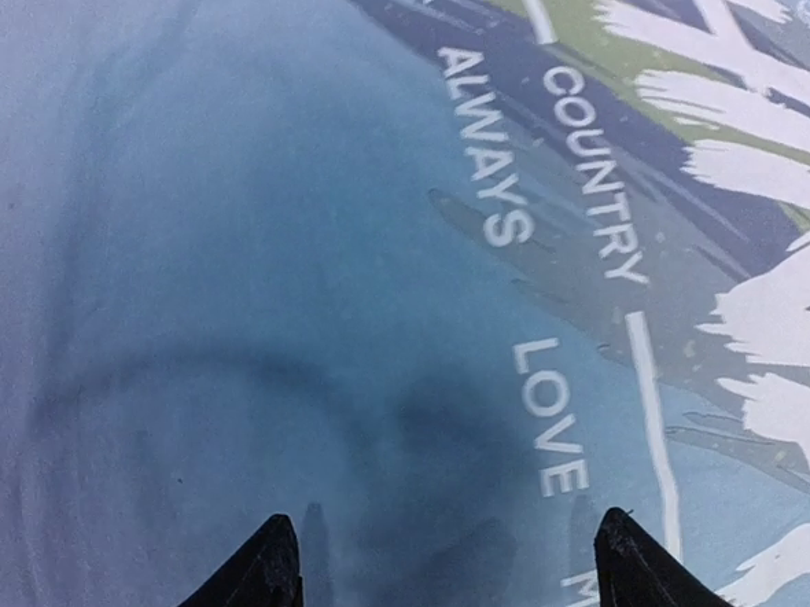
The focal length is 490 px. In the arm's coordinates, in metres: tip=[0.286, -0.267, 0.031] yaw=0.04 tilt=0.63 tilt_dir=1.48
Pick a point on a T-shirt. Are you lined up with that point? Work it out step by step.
T-shirt: at (437, 265)
Going straight down, the gripper lands at: (437, 511)
Error right in the picture ≈ 0.001 m
Error up in the picture ≈ 0.063 m
Picture right, in the arm's axes = (cos(yaw), sin(yaw)) = (cos(0.04), sin(0.04)) = (0.999, 0.040)
Picture up, in the arm's axes = (-sin(yaw), cos(yaw)) = (-0.040, 0.999)
Move = error right × picture right + error up × picture up = 0.001 × (0.999, 0.040) + 0.063 × (-0.040, 0.999) = (-0.002, 0.063) m
New position = tip + move = (0.286, -0.267) + (-0.002, 0.063) = (0.284, -0.204) m
Distance to move = √((-0.002)² + 0.063²) = 0.063 m
Lined up (within 0.02 m)? 0.063 ≥ 0.02, so no
